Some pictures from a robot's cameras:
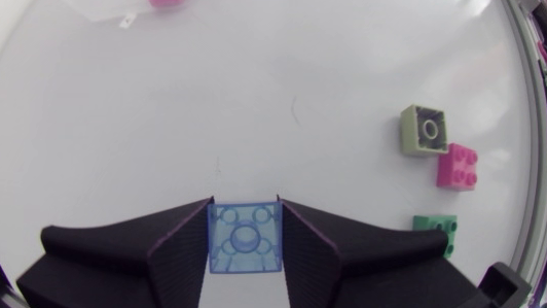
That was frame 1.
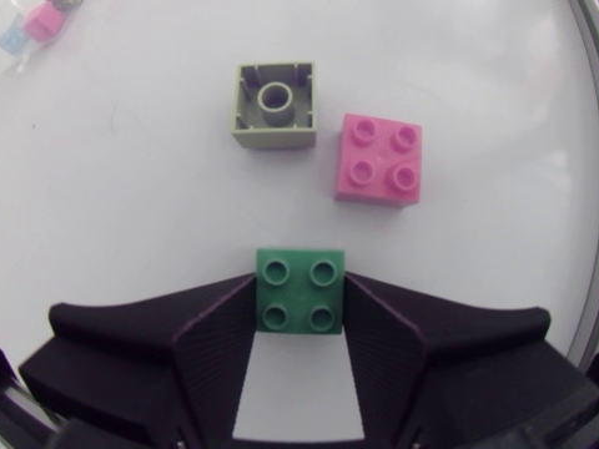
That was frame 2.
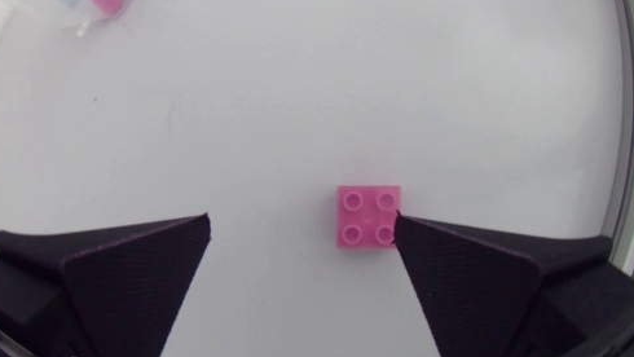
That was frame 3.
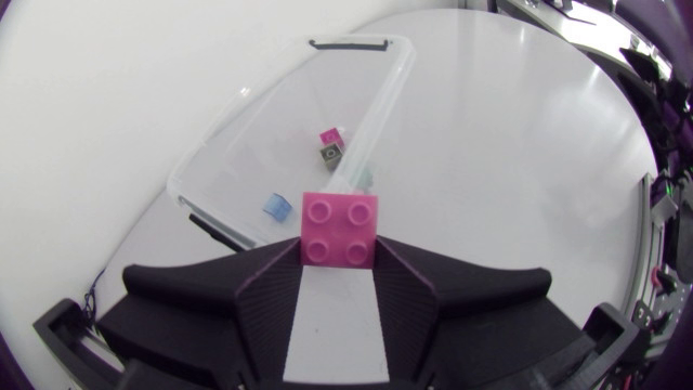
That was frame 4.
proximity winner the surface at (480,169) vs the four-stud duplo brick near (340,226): the four-stud duplo brick near (340,226)
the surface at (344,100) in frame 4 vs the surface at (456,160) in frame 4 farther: the surface at (344,100) in frame 4
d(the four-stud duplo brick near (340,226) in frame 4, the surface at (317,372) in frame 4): 0.259 metres
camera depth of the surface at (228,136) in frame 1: 0.153 metres
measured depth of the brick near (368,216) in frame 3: 0.141 metres
